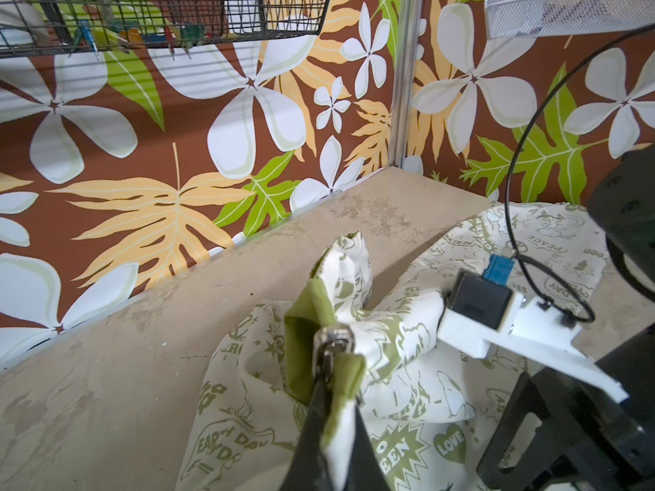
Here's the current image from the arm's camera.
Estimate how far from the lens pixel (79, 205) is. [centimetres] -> About 33.8 cm.
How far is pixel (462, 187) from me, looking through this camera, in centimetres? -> About 64.7 cm.
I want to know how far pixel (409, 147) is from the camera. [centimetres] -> About 71.2 cm.
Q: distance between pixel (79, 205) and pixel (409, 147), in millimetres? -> About 666 mm.
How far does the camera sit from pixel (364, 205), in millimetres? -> About 548 mm.
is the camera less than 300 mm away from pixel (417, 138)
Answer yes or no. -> No.
